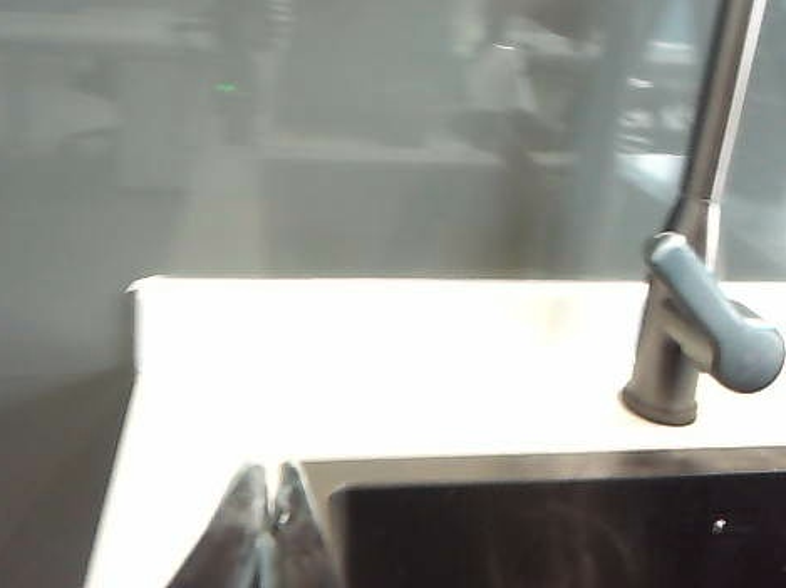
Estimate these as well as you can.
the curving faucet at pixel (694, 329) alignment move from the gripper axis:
7.7 inches to the right, then 7.5 inches down.
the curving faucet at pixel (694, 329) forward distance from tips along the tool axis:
10.4 inches.
